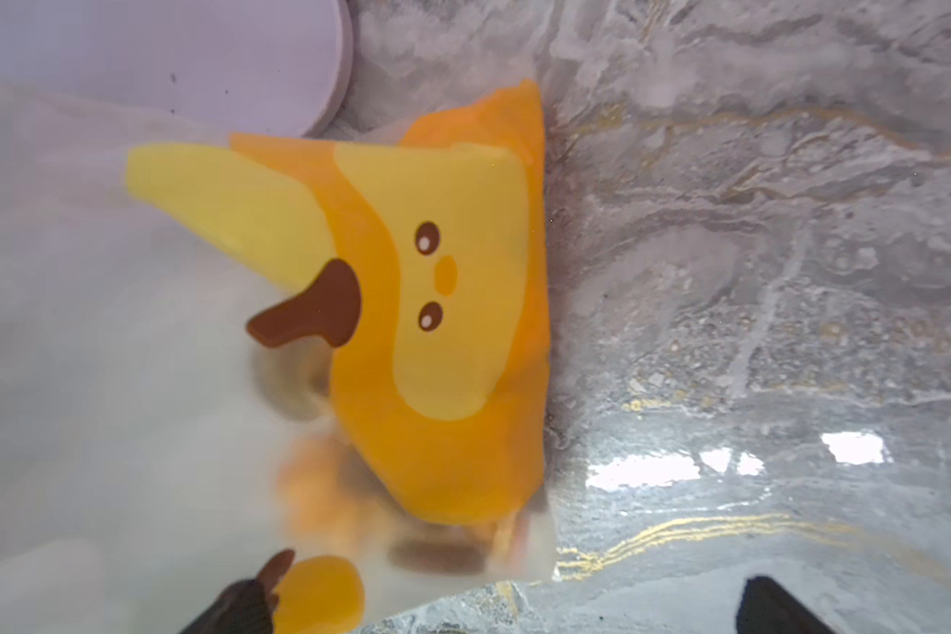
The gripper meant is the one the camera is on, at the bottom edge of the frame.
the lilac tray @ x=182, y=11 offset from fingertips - left 141mm, up 110mm and forward 186mm
